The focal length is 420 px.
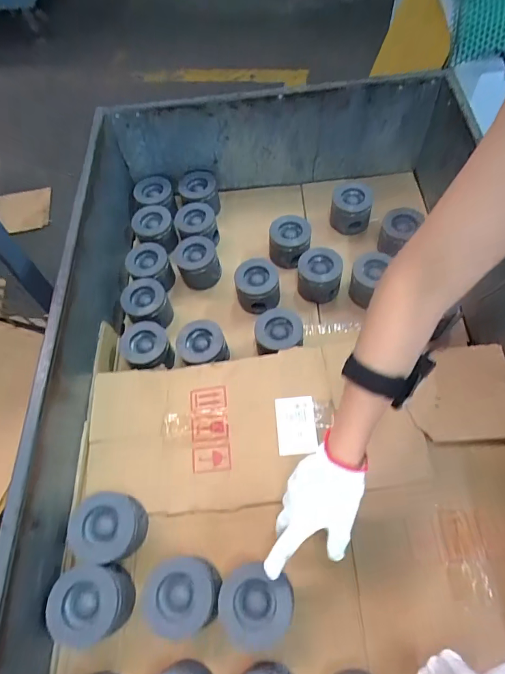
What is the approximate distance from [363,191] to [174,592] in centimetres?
86.0

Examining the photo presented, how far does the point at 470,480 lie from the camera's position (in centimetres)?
65.1

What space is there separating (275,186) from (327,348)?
57.3 centimetres

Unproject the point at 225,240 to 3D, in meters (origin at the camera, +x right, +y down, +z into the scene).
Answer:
(-0.071, -0.252, 1.097)

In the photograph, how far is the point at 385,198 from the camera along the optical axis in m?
1.135

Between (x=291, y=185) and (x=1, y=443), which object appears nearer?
(x=291, y=185)

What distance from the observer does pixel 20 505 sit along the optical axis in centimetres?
51.9

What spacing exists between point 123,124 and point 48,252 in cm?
104.6

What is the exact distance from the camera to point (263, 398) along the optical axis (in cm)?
70.9

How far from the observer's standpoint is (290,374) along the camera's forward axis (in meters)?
0.717

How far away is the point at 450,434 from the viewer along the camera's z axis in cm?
64.1

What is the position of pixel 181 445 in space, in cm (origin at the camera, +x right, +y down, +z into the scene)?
(-11.6, 17.7, 68.4)

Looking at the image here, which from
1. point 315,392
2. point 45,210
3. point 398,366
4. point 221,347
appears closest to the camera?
point 398,366

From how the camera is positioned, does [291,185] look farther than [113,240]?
Yes

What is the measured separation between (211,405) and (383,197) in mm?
777

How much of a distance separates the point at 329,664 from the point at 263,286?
61.5 centimetres

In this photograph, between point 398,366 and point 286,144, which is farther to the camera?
point 286,144

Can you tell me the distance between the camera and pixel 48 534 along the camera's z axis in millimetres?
553

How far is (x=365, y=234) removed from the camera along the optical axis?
1.002m

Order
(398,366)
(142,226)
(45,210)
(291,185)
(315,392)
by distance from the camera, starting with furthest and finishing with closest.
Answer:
(45,210) → (291,185) → (142,226) → (315,392) → (398,366)

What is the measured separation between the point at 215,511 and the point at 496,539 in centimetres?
41.8

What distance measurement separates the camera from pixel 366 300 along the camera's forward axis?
896 millimetres

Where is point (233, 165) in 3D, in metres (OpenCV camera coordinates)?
(-0.047, -0.427, 1.043)
